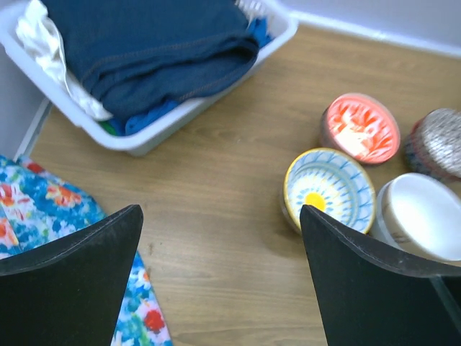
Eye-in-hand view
**Work out how far left or right the yellow-and-blue bowl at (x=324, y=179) is from the claw. I need it in inches. Return JSON. Use signs: + is right.**
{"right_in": 5.3}

**How much approach distance remains between the fingertips and the yellow-and-blue bowl (inches)? Return JSON.**
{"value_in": 6.6}

